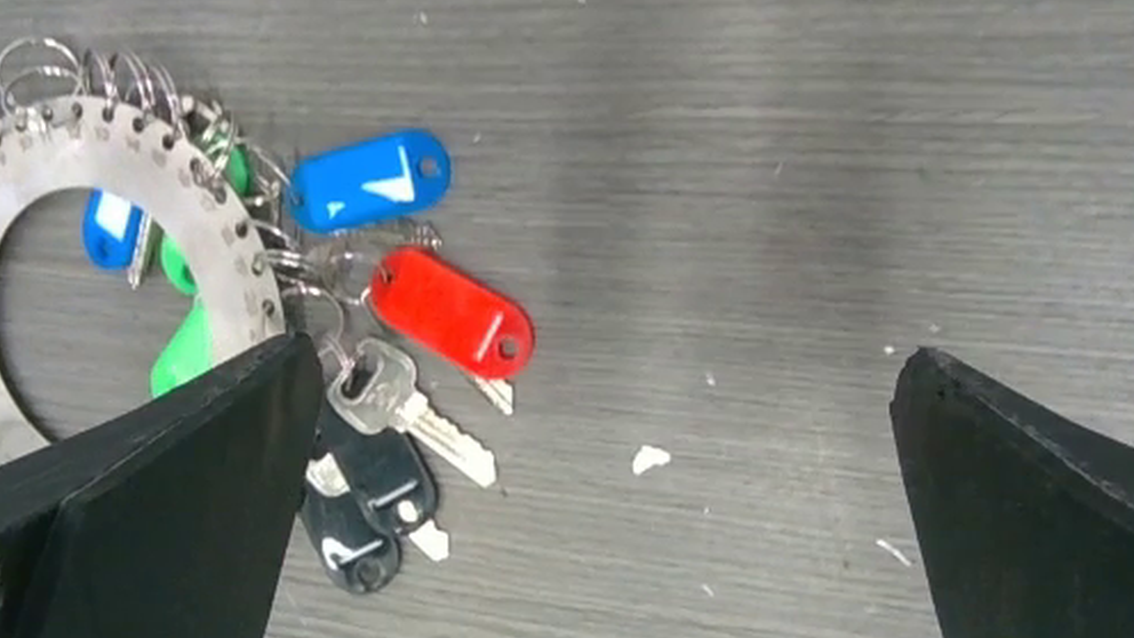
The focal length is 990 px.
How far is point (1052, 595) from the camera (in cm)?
9.6
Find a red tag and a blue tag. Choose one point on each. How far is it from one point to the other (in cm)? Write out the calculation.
Red tag: pixel (435, 305), depth ≈ 26.3 cm
Blue tag: pixel (373, 181), depth ≈ 26.5 cm
Gap in the image plane ≈ 3.7 cm
Depth gap = 26.5 - 26.3 = 0.2 cm
Distance = √(gap in the image plane² + depth gap²) = √(3.7² + 0.2²) = 3.7 cm
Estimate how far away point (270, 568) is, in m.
0.131
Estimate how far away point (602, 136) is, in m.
0.253
